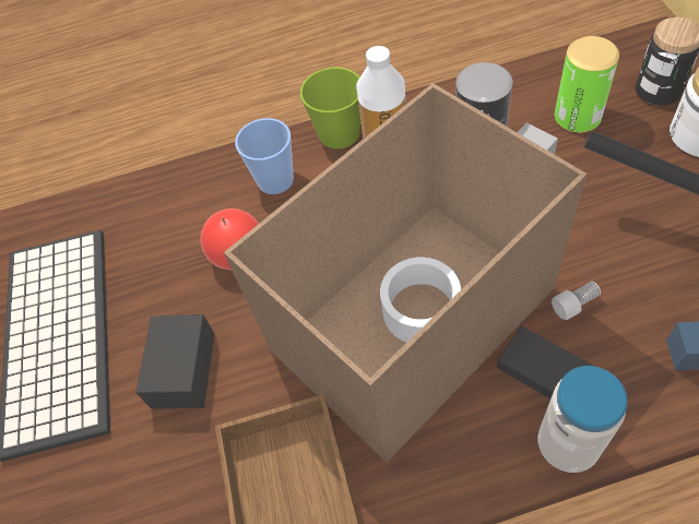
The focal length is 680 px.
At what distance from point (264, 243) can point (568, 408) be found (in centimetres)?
33.1

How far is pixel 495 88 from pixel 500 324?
1.062 ft

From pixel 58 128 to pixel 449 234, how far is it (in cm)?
170.3

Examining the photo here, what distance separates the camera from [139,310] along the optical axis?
2.923 feet

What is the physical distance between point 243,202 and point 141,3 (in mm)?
1842

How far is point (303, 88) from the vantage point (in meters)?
0.958

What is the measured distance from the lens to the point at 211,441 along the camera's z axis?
78.4 cm

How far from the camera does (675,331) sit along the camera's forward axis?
2.499 ft

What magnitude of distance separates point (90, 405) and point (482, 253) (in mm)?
518

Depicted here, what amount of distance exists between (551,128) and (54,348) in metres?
0.741

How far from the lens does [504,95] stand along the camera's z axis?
2.899ft

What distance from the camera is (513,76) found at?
1049mm

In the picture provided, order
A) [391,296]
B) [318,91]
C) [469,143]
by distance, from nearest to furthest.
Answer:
[469,143], [391,296], [318,91]

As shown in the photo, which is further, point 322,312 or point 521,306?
point 322,312

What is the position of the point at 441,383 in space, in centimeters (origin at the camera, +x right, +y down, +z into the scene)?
(9.8, 13.0, 72.3)

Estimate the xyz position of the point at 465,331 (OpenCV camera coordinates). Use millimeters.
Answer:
(115, 69, 674)

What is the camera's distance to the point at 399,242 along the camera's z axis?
2.957 feet

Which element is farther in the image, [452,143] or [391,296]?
[391,296]

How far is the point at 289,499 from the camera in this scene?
736 millimetres

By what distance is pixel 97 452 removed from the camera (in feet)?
2.596

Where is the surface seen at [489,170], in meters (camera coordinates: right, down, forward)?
(0.159, -0.103, 0.770)

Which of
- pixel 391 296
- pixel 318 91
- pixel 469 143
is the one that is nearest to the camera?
pixel 469 143

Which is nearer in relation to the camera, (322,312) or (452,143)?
(452,143)
